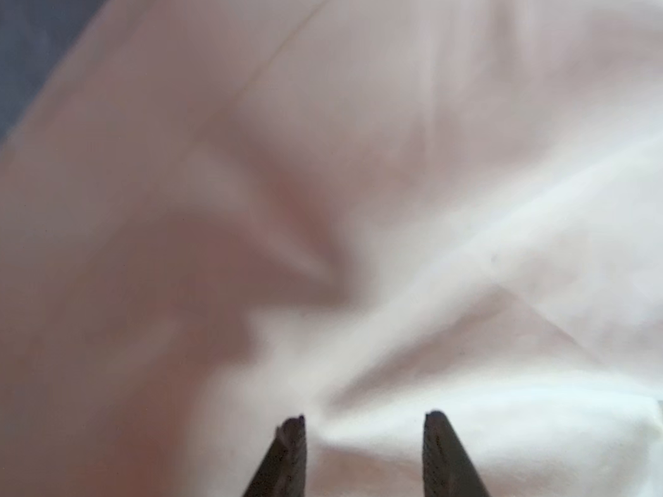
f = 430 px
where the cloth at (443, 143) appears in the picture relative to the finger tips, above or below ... Above.
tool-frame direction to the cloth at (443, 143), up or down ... Up.
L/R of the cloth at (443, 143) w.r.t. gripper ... Right.
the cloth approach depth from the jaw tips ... 0.057 m.
